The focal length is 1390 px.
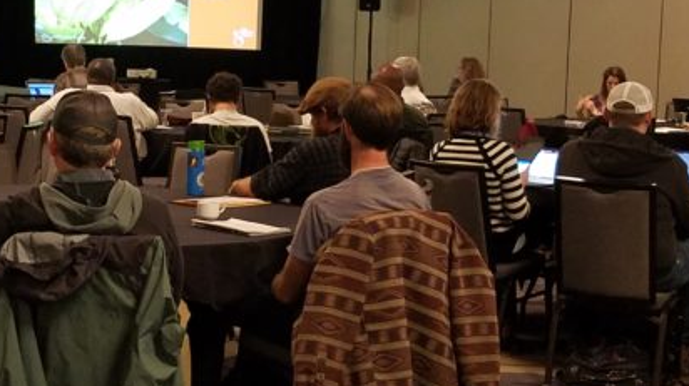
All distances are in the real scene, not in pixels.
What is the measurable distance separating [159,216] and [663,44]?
32.8 ft

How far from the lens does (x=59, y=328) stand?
12.1ft

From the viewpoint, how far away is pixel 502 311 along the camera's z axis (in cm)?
674

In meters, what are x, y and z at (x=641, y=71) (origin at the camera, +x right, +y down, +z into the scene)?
(2.79, -1.16, 13.30)

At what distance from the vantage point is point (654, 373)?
5.85 metres

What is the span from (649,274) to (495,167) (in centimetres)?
89

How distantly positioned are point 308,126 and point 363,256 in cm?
517

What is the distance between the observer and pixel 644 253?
18.5ft

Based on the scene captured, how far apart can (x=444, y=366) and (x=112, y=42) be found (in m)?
12.9

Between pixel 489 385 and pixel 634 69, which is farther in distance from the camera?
pixel 634 69

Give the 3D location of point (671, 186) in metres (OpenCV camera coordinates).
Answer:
(1.34, -0.03, 5.80)

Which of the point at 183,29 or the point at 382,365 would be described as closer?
the point at 382,365

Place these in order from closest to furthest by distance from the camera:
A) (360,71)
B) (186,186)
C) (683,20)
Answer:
(186,186) → (683,20) → (360,71)

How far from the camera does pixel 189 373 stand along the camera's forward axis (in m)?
4.41

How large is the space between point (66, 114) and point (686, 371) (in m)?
3.70

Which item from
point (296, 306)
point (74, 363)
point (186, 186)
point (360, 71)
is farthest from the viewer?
point (360, 71)

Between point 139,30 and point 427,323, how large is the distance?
12926 millimetres

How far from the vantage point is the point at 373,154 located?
14.3 ft

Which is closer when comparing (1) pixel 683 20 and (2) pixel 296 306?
(2) pixel 296 306

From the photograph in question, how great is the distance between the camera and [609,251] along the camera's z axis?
5.71 meters

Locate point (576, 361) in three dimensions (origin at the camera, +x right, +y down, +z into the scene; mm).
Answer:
(962, 703, 5909)

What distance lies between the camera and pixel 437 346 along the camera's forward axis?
4.13 m

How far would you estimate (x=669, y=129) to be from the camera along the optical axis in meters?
11.1
